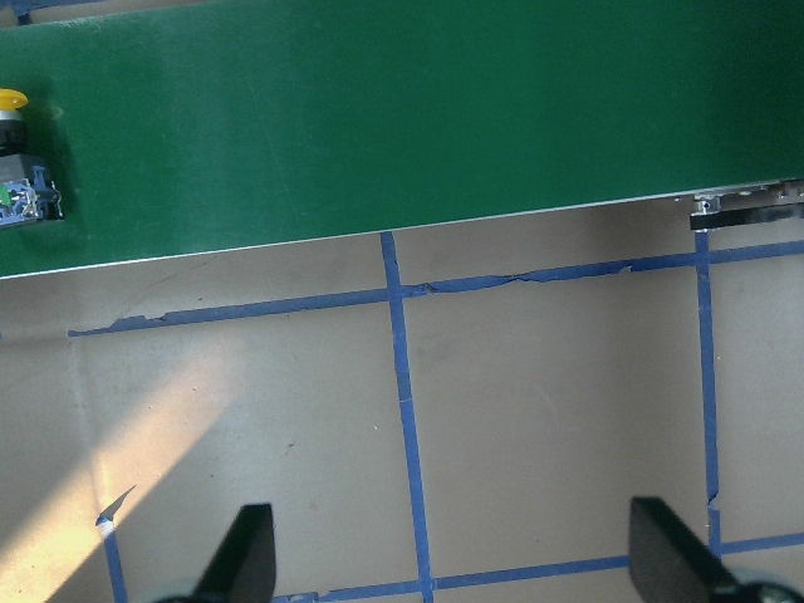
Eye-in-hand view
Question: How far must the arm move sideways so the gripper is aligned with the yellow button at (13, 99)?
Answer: Left 24.8 centimetres.

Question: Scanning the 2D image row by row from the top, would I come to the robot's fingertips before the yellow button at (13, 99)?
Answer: No.

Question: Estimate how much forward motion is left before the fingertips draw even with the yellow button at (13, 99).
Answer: 20.7 centimetres.

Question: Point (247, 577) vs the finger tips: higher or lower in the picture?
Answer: Lower.

